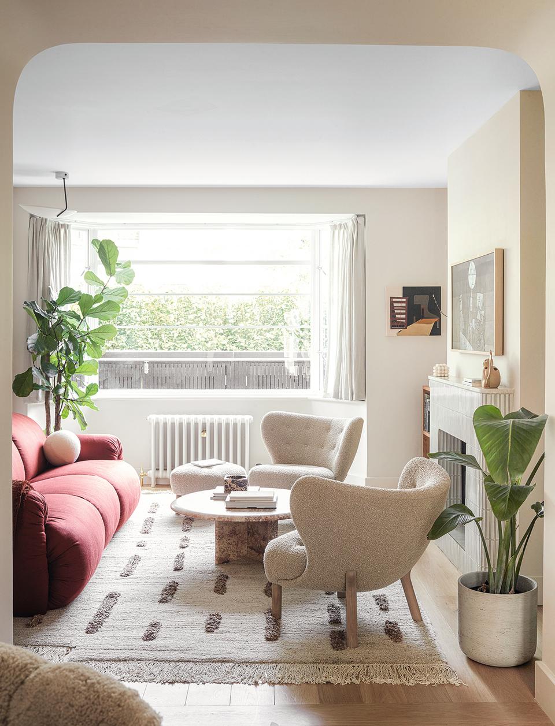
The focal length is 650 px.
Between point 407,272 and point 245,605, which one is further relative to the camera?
point 407,272

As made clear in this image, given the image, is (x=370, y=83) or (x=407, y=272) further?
(x=407, y=272)

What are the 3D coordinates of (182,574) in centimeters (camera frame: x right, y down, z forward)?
(-56, 125, 382)

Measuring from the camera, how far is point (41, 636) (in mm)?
2996

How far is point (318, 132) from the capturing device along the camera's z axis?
13.5 feet

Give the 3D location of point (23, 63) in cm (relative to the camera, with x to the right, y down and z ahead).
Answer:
(-95, -112, 241)

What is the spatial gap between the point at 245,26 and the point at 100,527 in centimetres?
272

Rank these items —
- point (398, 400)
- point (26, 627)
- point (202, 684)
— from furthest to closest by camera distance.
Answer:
1. point (398, 400)
2. point (26, 627)
3. point (202, 684)

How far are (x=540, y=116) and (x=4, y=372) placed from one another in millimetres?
2890

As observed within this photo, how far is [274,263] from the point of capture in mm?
6469

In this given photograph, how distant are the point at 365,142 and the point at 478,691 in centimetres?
332

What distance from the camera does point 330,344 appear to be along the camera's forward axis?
20.1 feet

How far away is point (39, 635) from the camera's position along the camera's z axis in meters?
3.01

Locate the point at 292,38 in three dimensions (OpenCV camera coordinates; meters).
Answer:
(0.06, -1.20, 2.39)

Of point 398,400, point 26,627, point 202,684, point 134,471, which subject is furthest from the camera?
point 398,400

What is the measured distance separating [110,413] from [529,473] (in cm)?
405

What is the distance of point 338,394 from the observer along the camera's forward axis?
19.5ft

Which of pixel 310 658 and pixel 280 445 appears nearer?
pixel 310 658

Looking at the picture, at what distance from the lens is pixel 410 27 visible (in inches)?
91.1

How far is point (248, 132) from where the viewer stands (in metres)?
4.12

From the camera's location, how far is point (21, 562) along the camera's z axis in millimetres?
3100

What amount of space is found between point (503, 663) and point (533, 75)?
2743mm

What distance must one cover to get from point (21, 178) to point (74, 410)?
1.99 m
